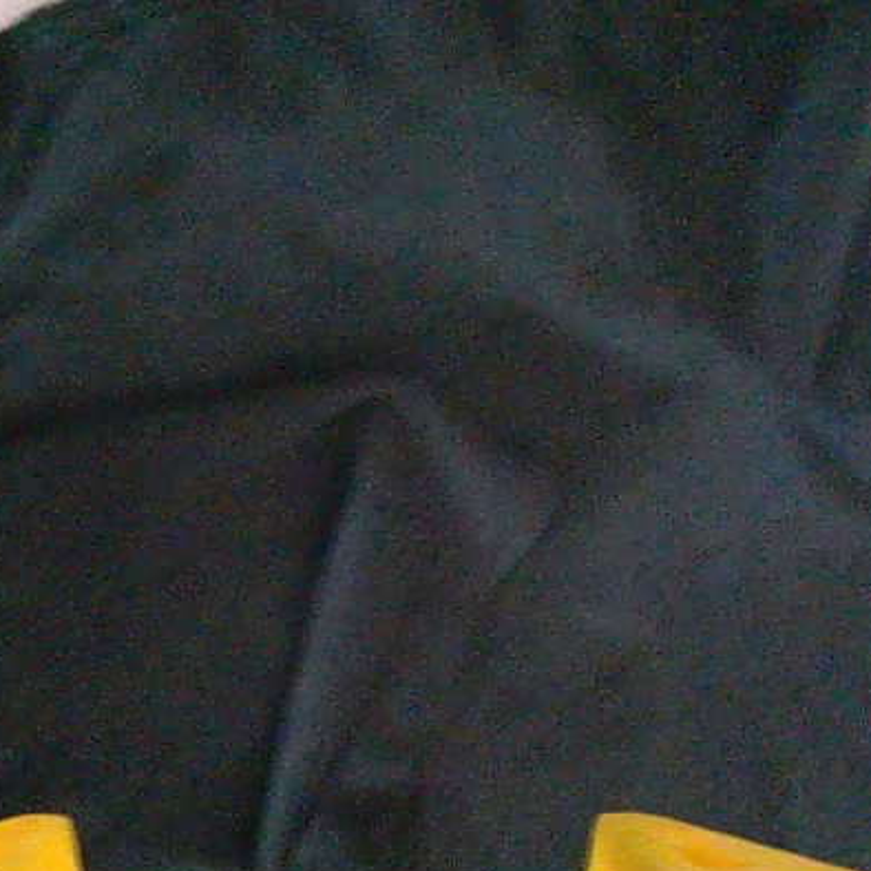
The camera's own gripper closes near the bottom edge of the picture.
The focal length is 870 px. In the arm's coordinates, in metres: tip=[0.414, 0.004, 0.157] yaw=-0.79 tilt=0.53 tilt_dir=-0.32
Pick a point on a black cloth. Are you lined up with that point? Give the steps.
Black cloth: at (310, 443)
Spot straight below the gripper: (69, 573)
Gap right in the image ≈ 0.064 m
Gap up in the image ≈ 0.027 m
Image right, in the arm's axes = (cos(yaw), sin(yaw)) = (cos(-0.79), sin(-0.79)) = (0.704, -0.710)
Image up, in the arm's axes = (-sin(yaw), cos(yaw)) = (0.710, 0.704)
Move = gap right * image right + gap up * image up = 0.064 * (0.704, -0.710) + 0.027 * (0.710, 0.704) = (0.064, -0.026) m
Goal = tip + move = (0.414, 0.004) + (0.064, -0.026) = (0.478, -0.022) m
Distance to move = sqrt(0.064^2 + (-0.026)^2) = 0.069 m
Lined up (within 0.02 m)? 0.069 >= 0.02, so no
